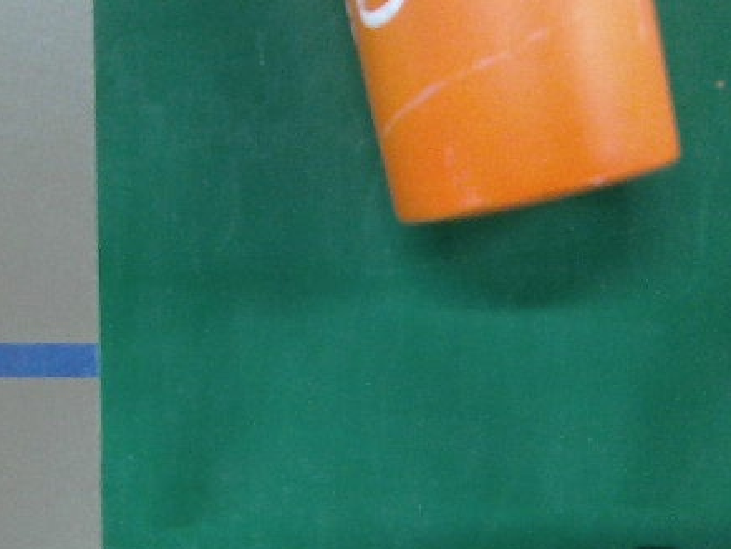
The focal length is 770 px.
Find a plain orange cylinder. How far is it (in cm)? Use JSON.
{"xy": [503, 9], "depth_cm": 11.8}
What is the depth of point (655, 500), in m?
0.153
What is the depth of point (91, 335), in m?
0.222
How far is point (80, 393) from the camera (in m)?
0.225
